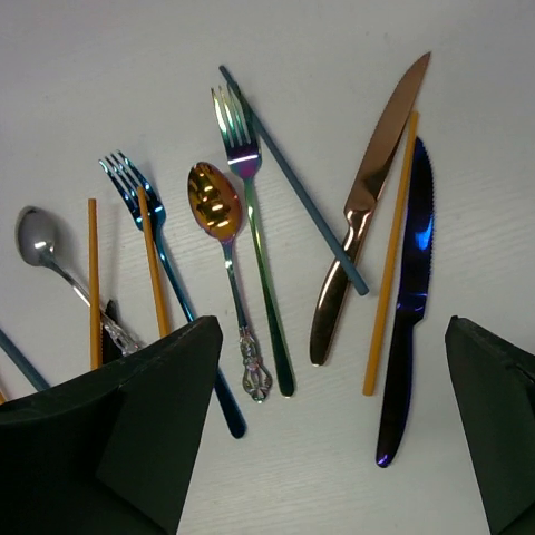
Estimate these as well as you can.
Plotting raw top-origin pixel (x, y) centers on a standard y-up chart, which point sits nearer the chart's bottom, the gold spoon seen at (214, 200) or the dark blue knife seen at (412, 298)? The gold spoon
Seen from in front of a backlit sign showing this photo, does the iridescent fork seen at (117, 166) appear to the right or left of the copper knife seen at (368, 186)? Left
If a horizontal line sweeps up the photo from its bottom edge, which would it touch first, the dark blue knife seen at (412, 298) or the copper knife seen at (368, 186)? The dark blue knife
From the camera's view, does putting your hand on the left side of the iridescent fork seen at (117, 166) and pushing move the iridescent fork seen at (117, 166) toward the dark blue knife seen at (412, 298)? Yes
If you subtract the horizontal image position of the gold spoon seen at (214, 200) from that of the dark blue knife seen at (412, 298), measured from the left edge, is the result positive? Yes
After rotating the image a quarter turn to the right, would the copper knife seen at (368, 186) sit above or below the gold spoon seen at (214, 200)? Below
